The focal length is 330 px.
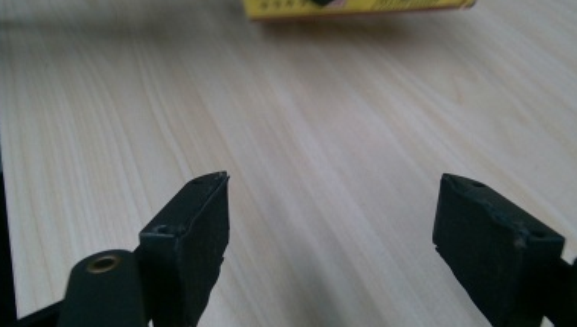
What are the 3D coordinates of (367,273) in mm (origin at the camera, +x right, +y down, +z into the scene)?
(34, 47, 140)

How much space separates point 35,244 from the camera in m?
0.151

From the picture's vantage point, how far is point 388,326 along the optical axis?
0.422 feet

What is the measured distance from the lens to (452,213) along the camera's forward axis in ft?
0.283

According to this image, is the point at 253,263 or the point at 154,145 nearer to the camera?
the point at 253,263

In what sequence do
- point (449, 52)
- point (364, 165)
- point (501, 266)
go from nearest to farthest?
point (501, 266), point (364, 165), point (449, 52)

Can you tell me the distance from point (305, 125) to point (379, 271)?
8.5 cm

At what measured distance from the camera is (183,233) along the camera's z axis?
6.8 centimetres

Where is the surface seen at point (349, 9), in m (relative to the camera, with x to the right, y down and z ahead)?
(0.033, -0.084, 0.181)

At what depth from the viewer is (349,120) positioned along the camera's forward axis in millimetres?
184

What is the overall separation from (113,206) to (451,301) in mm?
158

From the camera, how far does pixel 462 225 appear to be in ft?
0.270

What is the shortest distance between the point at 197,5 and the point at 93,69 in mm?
86

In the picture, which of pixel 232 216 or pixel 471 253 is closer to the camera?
pixel 471 253

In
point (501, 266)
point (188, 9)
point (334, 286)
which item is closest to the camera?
point (501, 266)

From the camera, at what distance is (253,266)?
14.3cm

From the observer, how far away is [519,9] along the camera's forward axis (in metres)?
0.232

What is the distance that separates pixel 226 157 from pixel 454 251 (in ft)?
0.392

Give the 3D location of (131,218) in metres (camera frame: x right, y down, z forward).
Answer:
(-0.073, 0.026, 0.157)

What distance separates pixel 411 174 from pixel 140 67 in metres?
0.174

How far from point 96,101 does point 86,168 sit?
4.6 centimetres

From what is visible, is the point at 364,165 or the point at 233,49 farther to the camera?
the point at 233,49

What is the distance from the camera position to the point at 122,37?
8.94 inches
